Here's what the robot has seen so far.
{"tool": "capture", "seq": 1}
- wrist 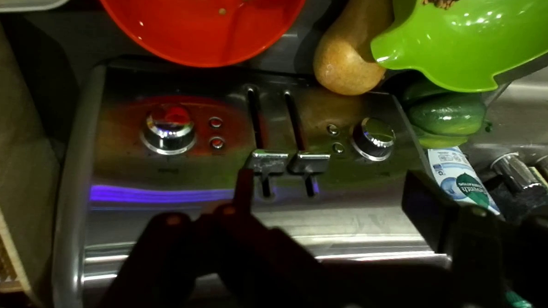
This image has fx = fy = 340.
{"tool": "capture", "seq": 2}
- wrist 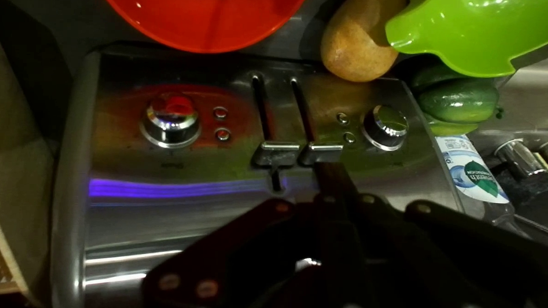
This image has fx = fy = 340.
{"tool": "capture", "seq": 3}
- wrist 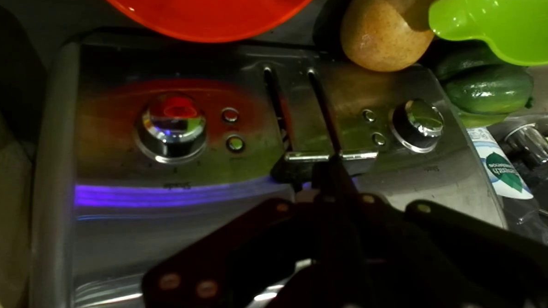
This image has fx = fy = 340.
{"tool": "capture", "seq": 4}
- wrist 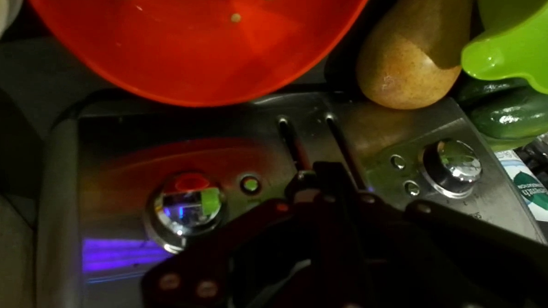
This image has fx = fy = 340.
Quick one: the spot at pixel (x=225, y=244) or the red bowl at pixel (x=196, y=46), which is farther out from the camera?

the red bowl at pixel (x=196, y=46)

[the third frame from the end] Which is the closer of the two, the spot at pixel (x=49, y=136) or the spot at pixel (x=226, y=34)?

the spot at pixel (x=226, y=34)

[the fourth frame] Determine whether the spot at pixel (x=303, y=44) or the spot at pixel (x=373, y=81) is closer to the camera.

the spot at pixel (x=303, y=44)

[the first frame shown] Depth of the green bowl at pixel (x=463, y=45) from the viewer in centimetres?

28.3 centimeters

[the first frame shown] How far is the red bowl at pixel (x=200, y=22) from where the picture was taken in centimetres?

26.2 centimeters

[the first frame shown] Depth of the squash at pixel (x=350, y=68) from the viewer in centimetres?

27.1 centimeters

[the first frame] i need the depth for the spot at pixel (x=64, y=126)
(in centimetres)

34.2 centimeters

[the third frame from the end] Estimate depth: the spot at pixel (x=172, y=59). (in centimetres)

25.4 centimeters

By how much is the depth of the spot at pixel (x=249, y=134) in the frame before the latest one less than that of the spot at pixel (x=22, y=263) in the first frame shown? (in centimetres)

9.1 centimeters

